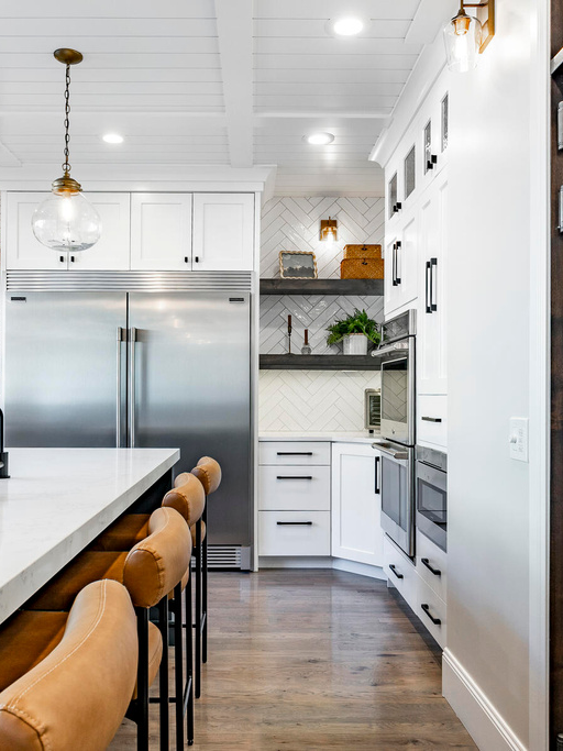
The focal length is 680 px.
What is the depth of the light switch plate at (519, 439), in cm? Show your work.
Opposite edges: (518, 417), (518, 460)
True size ≈ 11.6 cm
Apparent size = 460 − 417 = 43 px
Depth = focal length × true size / apparent size = 680 × 11.6 / 43 = 183.4 cm
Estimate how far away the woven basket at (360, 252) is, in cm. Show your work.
Opposite edges: (343, 251), (382, 251)
True size ≈ 26.2 cm
Apparent size = 382 − 343 = 39 px
Depth = focal length × true size / apparent size = 680 × 26.2 / 39 = 456.8 cm
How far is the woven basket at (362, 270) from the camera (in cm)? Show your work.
Opposite edges: (340, 268), (383, 268)
True size ≈ 29.8 cm
Apparent size = 383 − 340 = 43 px
Depth = focal length × true size / apparent size = 680 × 29.8 / 43 = 471.3 cm
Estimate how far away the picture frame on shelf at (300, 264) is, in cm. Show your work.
Opposite edges: (279, 264), (316, 264)
True size ≈ 25.4 cm
Apparent size = 316 − 279 = 37 px
Depth = focal length × true size / apparent size = 680 × 25.4 / 37 = 466.8 cm
